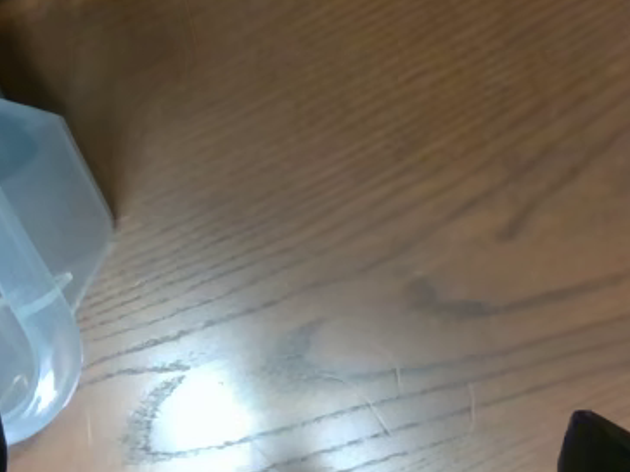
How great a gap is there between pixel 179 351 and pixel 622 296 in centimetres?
23.2

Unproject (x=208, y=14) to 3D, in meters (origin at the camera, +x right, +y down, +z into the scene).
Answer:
(-0.048, -0.098, 0.249)

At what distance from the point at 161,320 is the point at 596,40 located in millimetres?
247

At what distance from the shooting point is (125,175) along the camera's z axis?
261 mm

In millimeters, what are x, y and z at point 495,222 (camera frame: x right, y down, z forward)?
(89, -7, 284)

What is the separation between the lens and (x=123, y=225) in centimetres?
26.6

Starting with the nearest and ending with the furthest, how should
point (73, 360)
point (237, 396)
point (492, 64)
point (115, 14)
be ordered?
point (73, 360) → point (115, 14) → point (492, 64) → point (237, 396)

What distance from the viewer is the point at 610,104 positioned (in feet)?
0.905

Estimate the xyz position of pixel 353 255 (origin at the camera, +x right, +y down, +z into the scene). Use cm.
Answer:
(1.9, 1.0, 28.1)

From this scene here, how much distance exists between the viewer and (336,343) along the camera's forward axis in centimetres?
29.0

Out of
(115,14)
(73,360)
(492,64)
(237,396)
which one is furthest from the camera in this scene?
(237,396)

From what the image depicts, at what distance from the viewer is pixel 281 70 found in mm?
258

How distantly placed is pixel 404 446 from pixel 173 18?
0.248 m

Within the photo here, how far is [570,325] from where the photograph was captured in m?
0.301

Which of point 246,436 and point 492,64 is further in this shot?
point 246,436

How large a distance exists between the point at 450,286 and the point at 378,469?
0.364 feet

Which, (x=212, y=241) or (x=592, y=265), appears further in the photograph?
(x=592, y=265)

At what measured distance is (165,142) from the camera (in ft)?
0.851

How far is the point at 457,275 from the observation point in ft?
0.946

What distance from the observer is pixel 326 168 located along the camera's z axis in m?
0.270

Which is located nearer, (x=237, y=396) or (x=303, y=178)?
(x=303, y=178)

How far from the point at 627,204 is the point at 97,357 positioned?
0.278 metres

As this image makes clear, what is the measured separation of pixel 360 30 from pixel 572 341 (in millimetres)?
194
